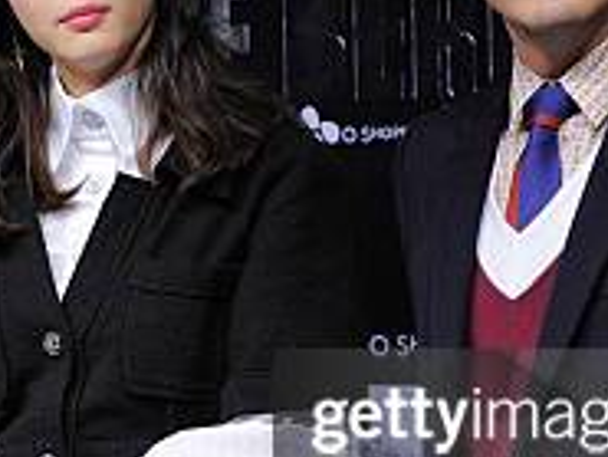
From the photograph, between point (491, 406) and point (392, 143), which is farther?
point (392, 143)

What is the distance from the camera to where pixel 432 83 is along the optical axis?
31.0ft

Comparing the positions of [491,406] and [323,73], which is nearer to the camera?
[491,406]

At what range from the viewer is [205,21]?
7898 mm

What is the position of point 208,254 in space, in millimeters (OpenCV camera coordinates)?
(-121, 33, 7548)

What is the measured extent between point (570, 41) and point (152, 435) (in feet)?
2.53

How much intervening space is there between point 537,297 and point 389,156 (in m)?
1.99

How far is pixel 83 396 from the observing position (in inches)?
295

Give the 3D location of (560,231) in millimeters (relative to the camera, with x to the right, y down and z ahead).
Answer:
(326, 4, 7568)

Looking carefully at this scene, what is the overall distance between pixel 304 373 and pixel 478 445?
0.25 m

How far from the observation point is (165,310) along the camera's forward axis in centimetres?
748

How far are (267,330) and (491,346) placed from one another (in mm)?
292

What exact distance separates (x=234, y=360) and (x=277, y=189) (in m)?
0.25

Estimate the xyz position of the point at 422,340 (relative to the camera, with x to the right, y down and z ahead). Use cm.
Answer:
(15, 15, 772)

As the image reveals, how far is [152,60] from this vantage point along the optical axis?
7.81 metres

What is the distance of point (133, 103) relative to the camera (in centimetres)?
777

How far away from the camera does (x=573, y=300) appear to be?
7.34 m

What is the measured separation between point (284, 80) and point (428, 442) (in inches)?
71.0

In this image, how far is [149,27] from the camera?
786 centimetres

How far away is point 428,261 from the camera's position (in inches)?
306

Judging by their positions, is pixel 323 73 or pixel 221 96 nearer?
pixel 221 96
